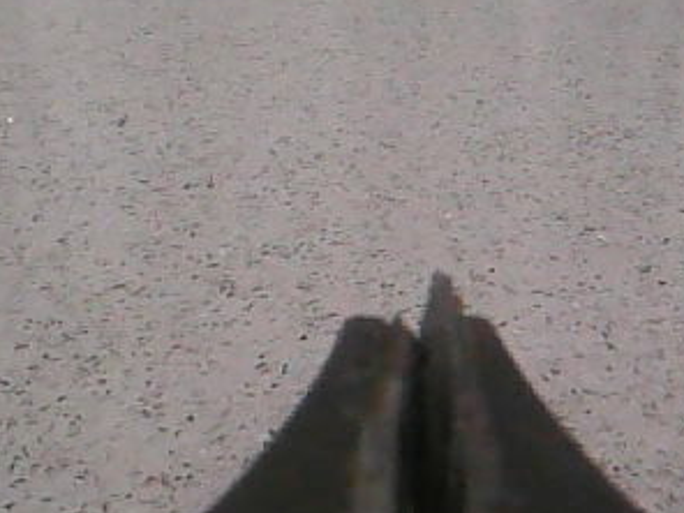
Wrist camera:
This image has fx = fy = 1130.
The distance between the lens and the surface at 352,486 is 8.4 centimeters.
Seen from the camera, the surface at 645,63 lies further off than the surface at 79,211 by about 10.1 centimeters.
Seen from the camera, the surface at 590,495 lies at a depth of 8.4 centimeters.
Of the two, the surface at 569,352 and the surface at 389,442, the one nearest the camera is the surface at 389,442.
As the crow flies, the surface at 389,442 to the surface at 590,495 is 1.7 centimeters.
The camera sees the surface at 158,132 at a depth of 38.7 centimeters.
